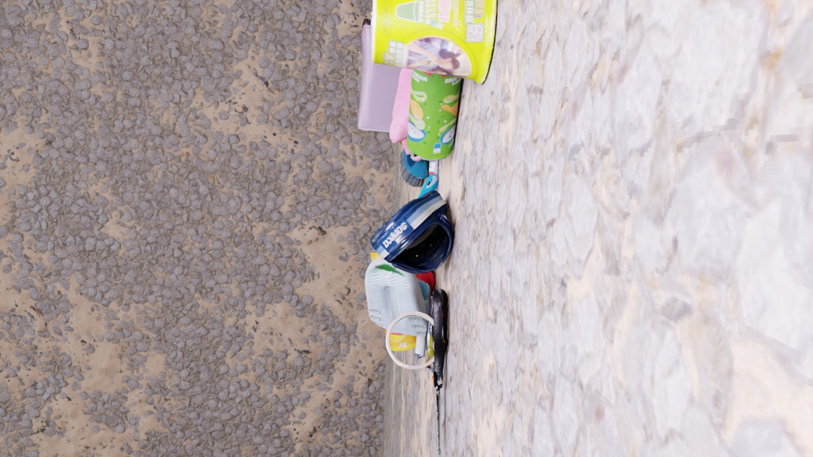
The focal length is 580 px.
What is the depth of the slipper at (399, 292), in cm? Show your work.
Opposite edges: (384, 260), (384, 328)
Real size parallel to the image plane ≈ 11.2 cm
Size in pixels = 328 − 260 = 68 px
Depth = focal length × real size / size in pixels = 580 × 11.2 / 68 = 95.5 cm
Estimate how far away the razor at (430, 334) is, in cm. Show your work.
Opposite edges: (432, 290), (433, 373)
Real size parallel to the image plane ≈ 13.2 cm
Size in pixels = √((433 − 432)² + (373 − 290)²) = 83 px
Depth = focal length × real size / size in pixels = 580 × 13.2 / 83 = 92.2 cm
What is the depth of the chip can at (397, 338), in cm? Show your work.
Opposite edges: (373, 250), (400, 351)
Real size parallel to the image plane ≈ 21.2 cm
Size in pixels = √((400 − 373)² + (351 − 250)²) = 105 px
Depth = focal length × real size / size in pixels = 580 × 21.2 / 105 = 117.1 cm
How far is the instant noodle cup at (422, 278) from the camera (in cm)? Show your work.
Opposite edges: (372, 252), (429, 299)
Real size parallel to the image plane ≈ 13.3 cm
Size in pixels = √((429 − 372)² + (299 − 252)²) = 74 px
Depth = focal length × real size / size in pixels = 580 × 13.3 / 74 = 104.2 cm
